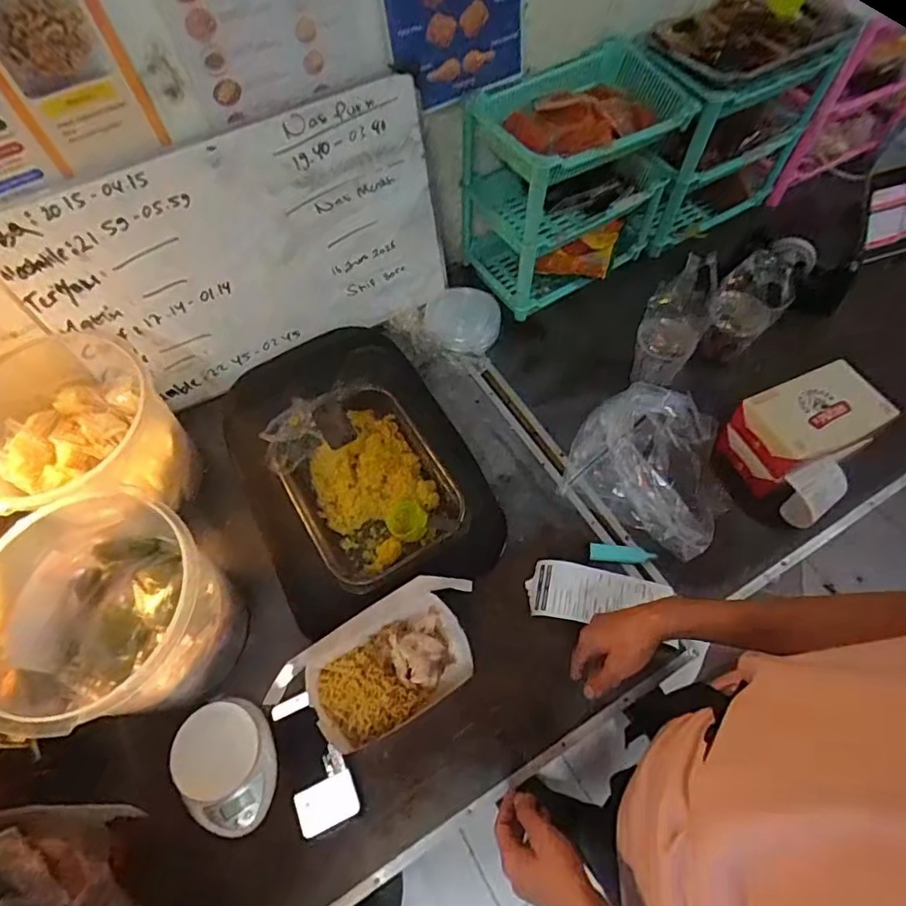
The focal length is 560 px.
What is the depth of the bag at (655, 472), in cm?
82.9
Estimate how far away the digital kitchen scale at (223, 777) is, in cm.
68.7
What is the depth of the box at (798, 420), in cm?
81.7
